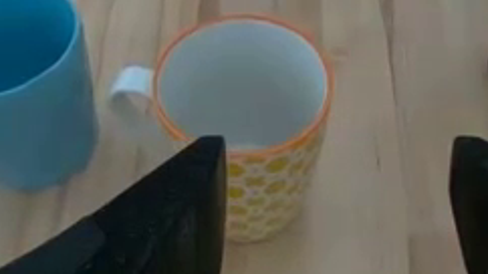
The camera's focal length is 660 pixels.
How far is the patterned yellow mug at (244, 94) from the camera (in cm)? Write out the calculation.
True span ≈ 10.3 cm
Edge pixels: (202, 22), (304, 196)
Apparent span = √((304 - 202)² + (196 - 22)²) = 202 px
Depth = focal length · true span / apparent span = 660 · 10.3 / 202 = 33.7 cm
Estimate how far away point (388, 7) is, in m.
0.500
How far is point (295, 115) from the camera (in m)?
0.325
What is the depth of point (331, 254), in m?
0.364
